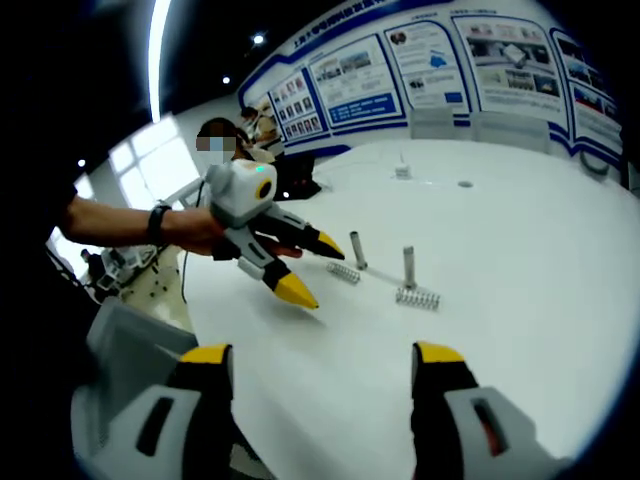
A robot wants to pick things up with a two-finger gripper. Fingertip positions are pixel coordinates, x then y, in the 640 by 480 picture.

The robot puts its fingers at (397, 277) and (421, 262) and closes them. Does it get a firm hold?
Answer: Yes

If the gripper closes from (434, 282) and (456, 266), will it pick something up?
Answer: No

